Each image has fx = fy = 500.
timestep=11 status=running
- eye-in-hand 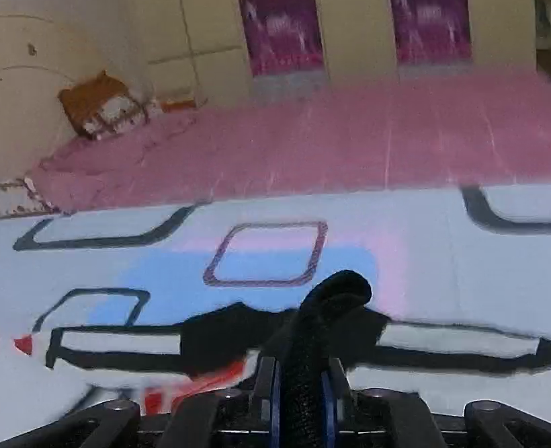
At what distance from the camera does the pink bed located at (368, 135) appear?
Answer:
about 1.40 m
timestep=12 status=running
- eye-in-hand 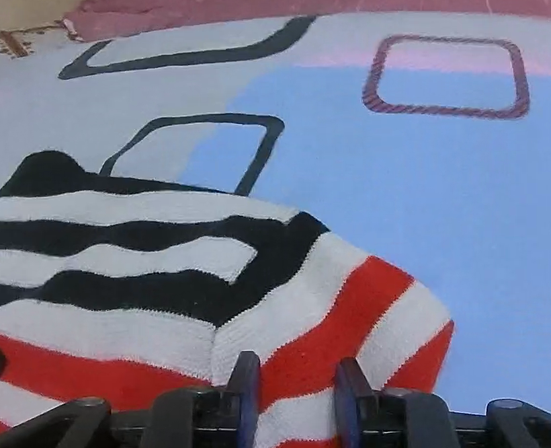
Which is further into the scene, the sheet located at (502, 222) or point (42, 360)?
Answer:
the sheet located at (502, 222)
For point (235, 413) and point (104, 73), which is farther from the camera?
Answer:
point (104, 73)
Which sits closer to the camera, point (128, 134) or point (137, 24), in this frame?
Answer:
point (128, 134)
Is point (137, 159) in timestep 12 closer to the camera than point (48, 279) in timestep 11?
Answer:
yes
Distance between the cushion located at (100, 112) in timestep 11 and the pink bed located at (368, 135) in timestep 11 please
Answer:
about 1.11 m
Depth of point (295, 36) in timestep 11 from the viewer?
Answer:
about 2.40 m
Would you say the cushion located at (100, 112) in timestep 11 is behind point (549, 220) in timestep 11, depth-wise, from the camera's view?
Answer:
yes
